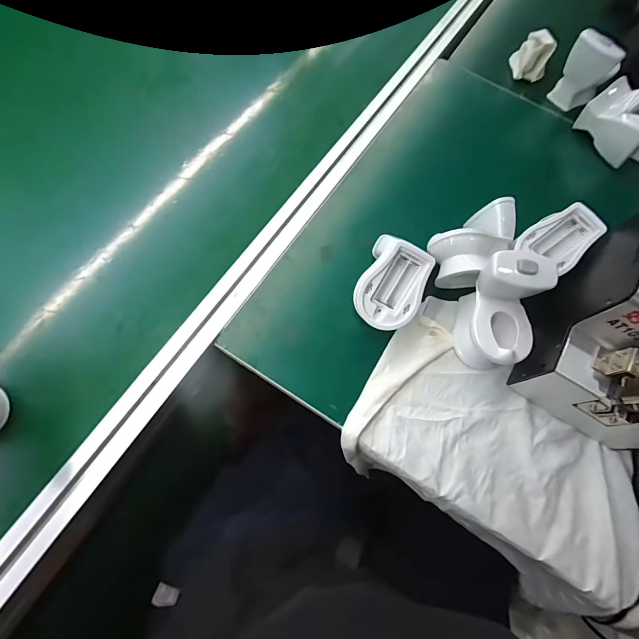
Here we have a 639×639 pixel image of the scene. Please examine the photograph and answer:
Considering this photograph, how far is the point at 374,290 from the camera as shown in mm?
354

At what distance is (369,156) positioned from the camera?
2.544 feet

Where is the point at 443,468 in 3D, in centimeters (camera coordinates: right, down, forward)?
(12.7, 15.3, 35.5)

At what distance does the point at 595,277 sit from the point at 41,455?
2.015ft

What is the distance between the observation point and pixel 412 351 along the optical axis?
0.389 metres

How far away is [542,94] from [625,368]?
1.630ft

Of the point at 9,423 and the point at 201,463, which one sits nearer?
the point at 9,423

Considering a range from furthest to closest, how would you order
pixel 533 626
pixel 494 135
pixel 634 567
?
pixel 533 626, pixel 494 135, pixel 634 567

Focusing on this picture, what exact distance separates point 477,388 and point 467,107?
54.7 centimetres

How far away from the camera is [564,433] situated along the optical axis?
0.369 metres

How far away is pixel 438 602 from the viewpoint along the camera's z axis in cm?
49.2

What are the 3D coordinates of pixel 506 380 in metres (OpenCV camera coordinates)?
(0.208, 0.068, 0.384)

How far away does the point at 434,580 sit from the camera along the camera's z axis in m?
0.507

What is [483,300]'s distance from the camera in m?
0.365

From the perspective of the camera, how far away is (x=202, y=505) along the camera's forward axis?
47.1 centimetres

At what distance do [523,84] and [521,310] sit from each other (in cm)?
45.4

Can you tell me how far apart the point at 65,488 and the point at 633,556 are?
545 mm

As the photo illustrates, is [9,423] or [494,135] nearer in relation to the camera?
[9,423]

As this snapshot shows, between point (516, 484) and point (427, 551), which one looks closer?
point (516, 484)

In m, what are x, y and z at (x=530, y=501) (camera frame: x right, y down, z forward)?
(0.213, 0.184, 0.349)

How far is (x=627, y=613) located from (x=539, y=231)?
38.0 cm

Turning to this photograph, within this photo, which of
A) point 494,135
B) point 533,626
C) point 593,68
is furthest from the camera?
point 533,626

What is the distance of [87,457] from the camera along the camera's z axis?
0.340 metres
